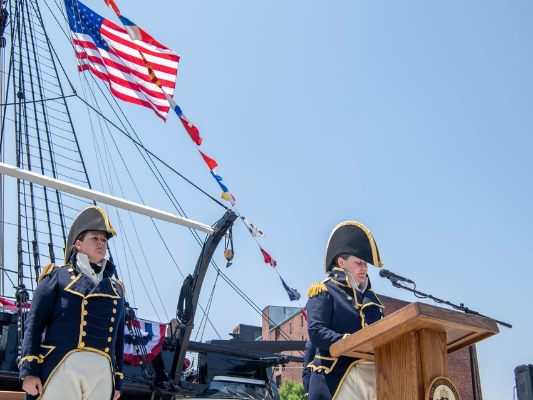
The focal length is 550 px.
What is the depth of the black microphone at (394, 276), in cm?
400.4
